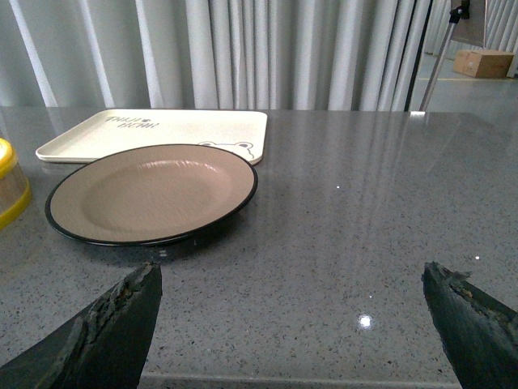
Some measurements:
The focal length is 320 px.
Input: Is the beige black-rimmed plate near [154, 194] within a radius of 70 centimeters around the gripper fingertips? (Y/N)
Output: Y
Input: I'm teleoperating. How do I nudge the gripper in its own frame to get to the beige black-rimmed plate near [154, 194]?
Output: 13.6 centimeters left, 12.2 centimeters down, 26.4 centimeters forward
